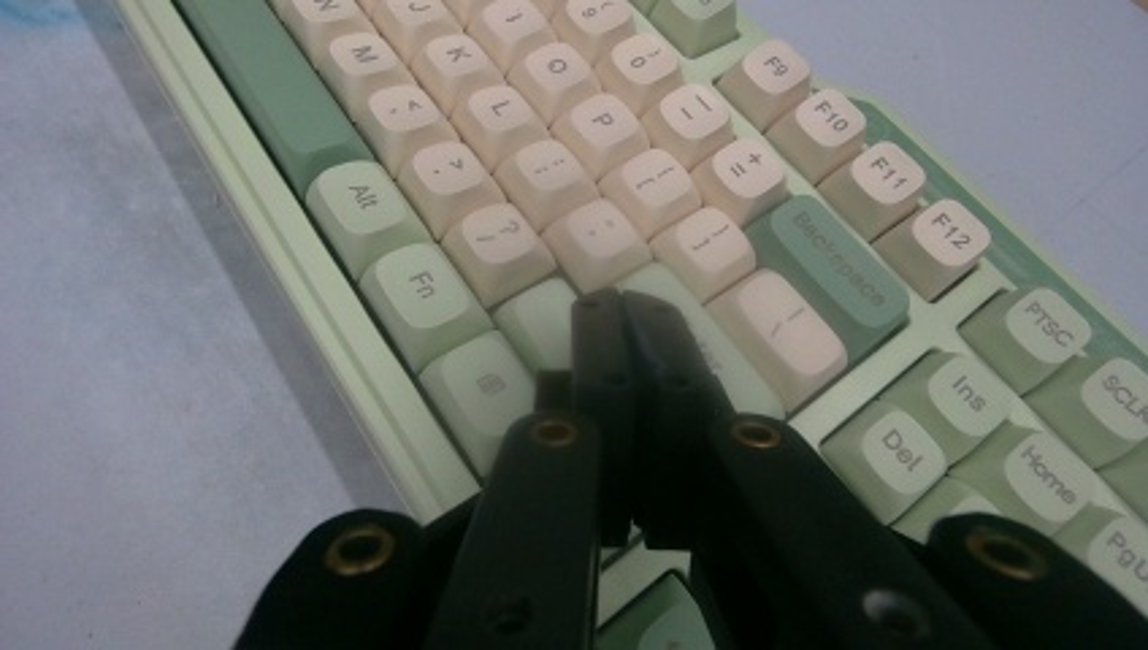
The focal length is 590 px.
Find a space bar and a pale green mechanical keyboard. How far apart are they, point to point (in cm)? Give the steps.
Space bar: pixel (310, 136), depth ~ 12.2 cm
Pale green mechanical keyboard: pixel (483, 158), depth ~ 13.0 cm
Offset in the image plane ~ 3.5 cm
Depth offset = 13.0 - 12.2 = 0.8 cm
Total distance = sqrt(offset in the image plane**2 + depth offset**2) = sqrt(3.5**2 + 0.8**2) = 3.6 cm
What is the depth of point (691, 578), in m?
0.078
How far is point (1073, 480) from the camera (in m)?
0.108
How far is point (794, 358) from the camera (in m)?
0.115
